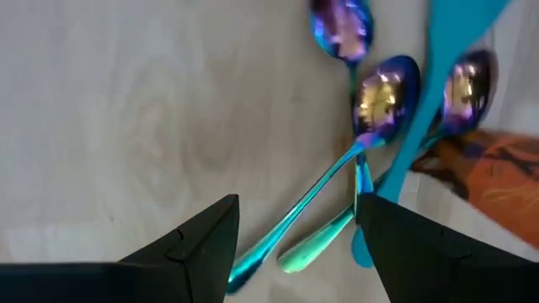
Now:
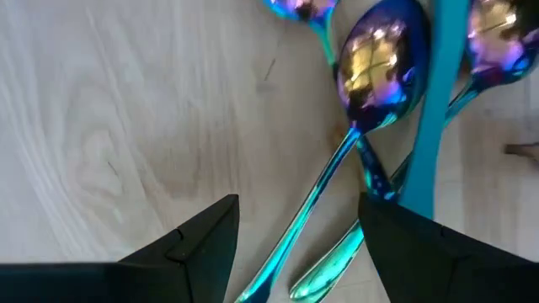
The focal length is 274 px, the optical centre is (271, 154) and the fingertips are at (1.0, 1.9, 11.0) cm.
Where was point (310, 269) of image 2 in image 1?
[294, 247]
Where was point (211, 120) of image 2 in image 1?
[249, 113]
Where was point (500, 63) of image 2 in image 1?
[458, 119]
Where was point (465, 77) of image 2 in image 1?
[438, 123]
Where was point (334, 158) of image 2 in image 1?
[338, 163]
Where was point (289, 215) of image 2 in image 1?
[288, 204]
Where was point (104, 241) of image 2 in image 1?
[139, 199]
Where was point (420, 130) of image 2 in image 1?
[399, 154]
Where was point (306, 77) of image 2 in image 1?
[327, 97]
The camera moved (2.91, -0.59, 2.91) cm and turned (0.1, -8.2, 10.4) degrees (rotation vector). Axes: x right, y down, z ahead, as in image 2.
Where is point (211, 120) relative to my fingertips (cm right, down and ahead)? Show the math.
In image 1: (249, 113)
Lens distortion: small
Without the rotation = (249, 113) rotated by (-0.1, 8.2, -10.4) degrees = (281, 115)
Parallax in x = 281 - 211 = 70 px
Pixels from centre = 281 - 271 = 10 px
Depth = (focal length * move right - pixels from centre * move ahead) / parallax = (274 * 2.91 - 10 * 2.91) / 70 = (797.34 - 29.1) / 70 = 768.24 / 70 = 11.0 cm
Right of the camera = (x - centre x) * depth / focal length = (211 - 271) * 11.0 / 274 = -2.4 cm
Down from the camera = (y - centre y) * depth / focal length = (120 - 154) * 11.0 / 274 = -1.4 cm
Offset = (right, down, depth) - fingertips = (-2.4, -1.4, 11.0) - (1.0, 1.9, 11.0) = (-3.4, -3.3, 0.0) cm
Between the fingers? no
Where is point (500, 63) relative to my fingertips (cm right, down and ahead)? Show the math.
In image 1: (458, 119)
Lens distortion: small, but the parallax is too slight for a reliable depth
Depth ≈ 9.2 cm
Right of the camera ≈ 7.8 cm
Down from the camera ≈ -3.1 cm
Offset = (right, down, depth) - fingertips = (7.8, -3.1, 9.2) - (1.0, 1.9, 11.0) = (6.8, -5.0, -1.8) cm
Between the fingers? no
